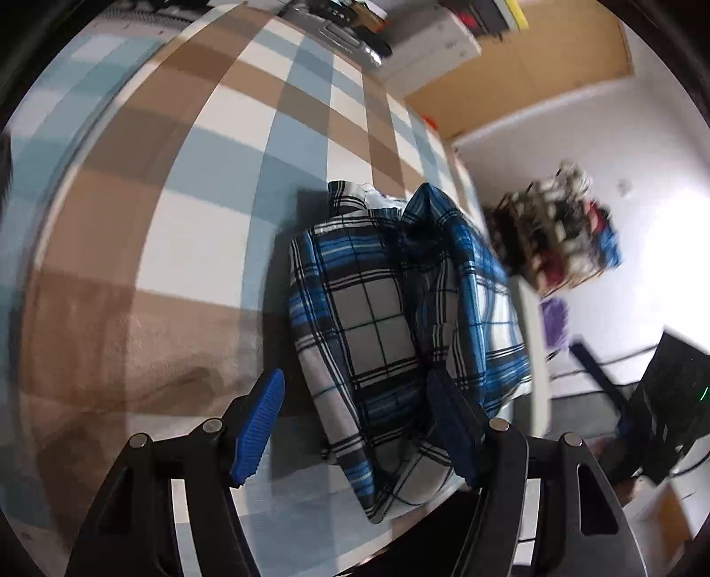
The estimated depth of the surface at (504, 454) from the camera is 64 millimetres.
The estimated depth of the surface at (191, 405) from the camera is 117 millimetres.
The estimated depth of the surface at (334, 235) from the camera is 170 millimetres.
